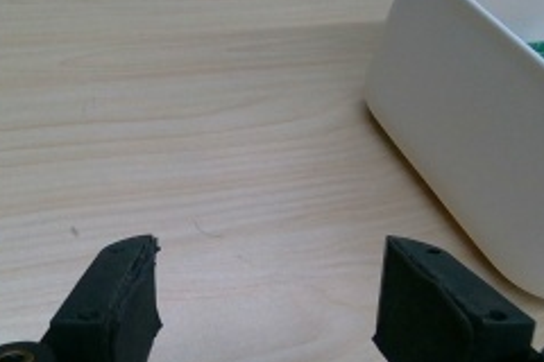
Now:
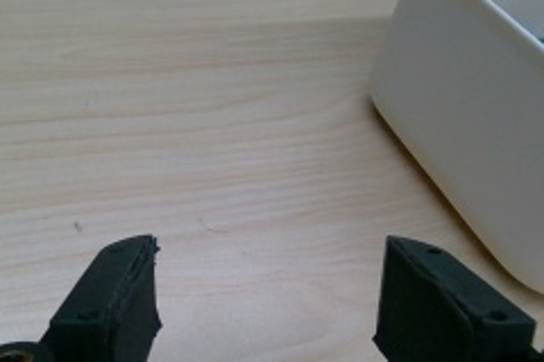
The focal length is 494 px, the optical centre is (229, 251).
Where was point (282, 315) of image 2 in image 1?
[277, 318]
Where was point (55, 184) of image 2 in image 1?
[52, 189]
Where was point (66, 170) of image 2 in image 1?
[64, 175]
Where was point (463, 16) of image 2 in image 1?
[454, 22]
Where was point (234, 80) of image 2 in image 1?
[230, 85]
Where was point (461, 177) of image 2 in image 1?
[454, 180]
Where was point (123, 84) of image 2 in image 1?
[120, 90]
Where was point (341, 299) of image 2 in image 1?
[335, 302]
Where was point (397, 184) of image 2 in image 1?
[392, 187]
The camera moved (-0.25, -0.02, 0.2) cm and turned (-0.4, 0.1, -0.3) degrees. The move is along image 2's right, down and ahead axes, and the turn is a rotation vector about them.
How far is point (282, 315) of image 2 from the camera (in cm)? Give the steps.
Same point in image 1: (277, 318)
Lens distortion: small
Corrected for the turn = (277, 318) rotated by (0.4, -0.1, 0.3) degrees = (276, 315)
Parallax in x = 276 − 282 = -6 px, too small to triangulate
Depth ≈ 19.4 cm
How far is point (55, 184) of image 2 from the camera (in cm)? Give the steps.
Same point in image 1: (52, 189)
Lens distortion: small
Corrected for the turn = (52, 189) rotated by (0.4, -0.1, 0.3) degrees = (51, 185)
Parallax in x = 51 − 55 = -4 px, too small to triangulate
Depth ≈ 21.5 cm
